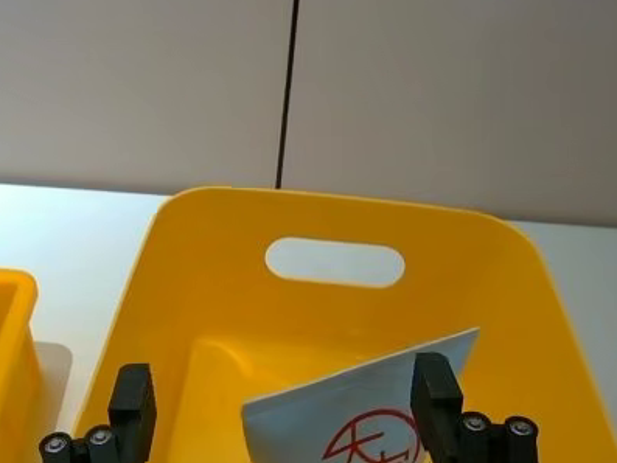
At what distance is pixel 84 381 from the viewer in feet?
1.216

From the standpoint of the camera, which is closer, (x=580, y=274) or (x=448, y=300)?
(x=448, y=300)

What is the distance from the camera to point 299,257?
0.474 meters

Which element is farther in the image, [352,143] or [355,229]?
[352,143]

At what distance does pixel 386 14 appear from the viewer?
1.399ft

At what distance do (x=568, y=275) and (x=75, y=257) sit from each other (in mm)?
392

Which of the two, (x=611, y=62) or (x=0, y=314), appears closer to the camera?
(x=0, y=314)

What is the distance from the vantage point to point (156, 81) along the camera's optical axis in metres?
0.465

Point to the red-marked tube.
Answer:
(383, 421)

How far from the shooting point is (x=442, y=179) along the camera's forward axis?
0.509 metres

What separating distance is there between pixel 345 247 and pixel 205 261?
156mm

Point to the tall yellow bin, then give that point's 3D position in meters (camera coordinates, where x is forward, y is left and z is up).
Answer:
(212, 247), at (0.357, 0.057, -0.010)

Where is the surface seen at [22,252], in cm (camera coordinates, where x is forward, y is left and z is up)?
(45.2, 21.9, -1.6)

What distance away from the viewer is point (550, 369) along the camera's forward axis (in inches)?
12.06

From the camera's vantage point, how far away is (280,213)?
0.349m

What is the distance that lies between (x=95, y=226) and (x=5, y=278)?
6.41 inches

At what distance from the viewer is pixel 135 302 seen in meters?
0.277

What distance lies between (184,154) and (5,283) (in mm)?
213

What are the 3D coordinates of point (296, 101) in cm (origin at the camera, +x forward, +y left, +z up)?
(47.1, 1.0, 9.7)
